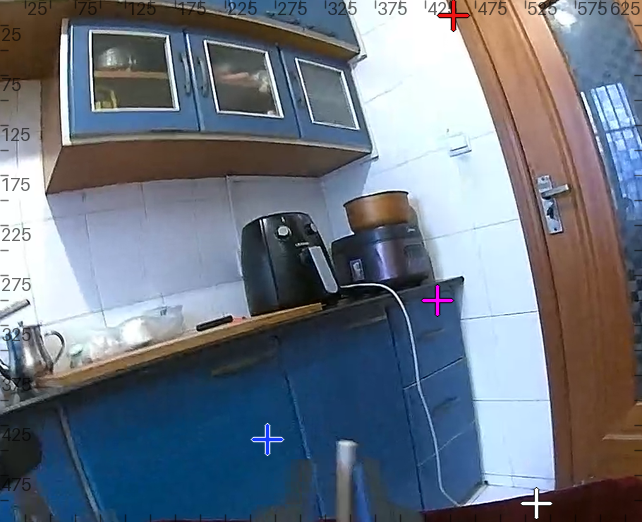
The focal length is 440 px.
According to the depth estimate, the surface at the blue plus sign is 81.4 cm from the camera.
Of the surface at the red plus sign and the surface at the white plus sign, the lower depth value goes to the surface at the white plus sign.
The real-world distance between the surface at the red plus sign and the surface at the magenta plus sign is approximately 101.9 cm.
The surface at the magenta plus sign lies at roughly 133.8 cm from the camera.
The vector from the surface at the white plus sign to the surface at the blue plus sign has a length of 60.4 cm.
